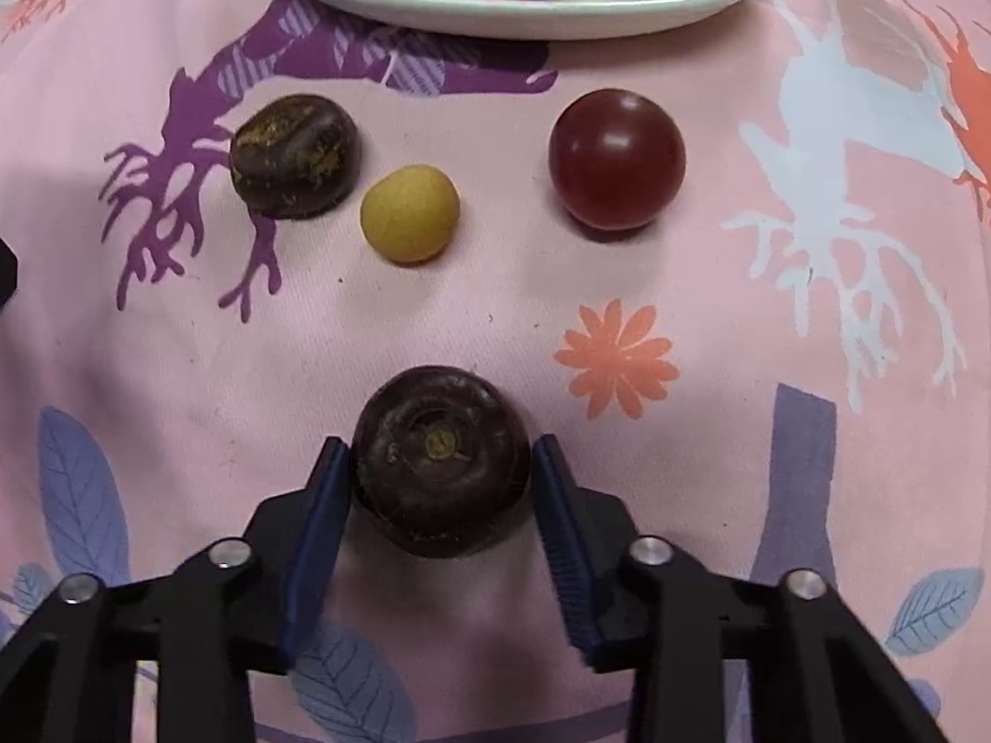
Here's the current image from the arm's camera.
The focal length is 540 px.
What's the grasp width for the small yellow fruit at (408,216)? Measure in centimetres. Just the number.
2.8
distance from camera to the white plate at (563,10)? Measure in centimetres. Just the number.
14.7
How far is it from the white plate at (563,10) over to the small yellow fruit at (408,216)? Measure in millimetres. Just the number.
85
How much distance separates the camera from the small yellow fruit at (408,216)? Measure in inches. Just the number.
5.5
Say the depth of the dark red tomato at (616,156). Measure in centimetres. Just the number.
13.0
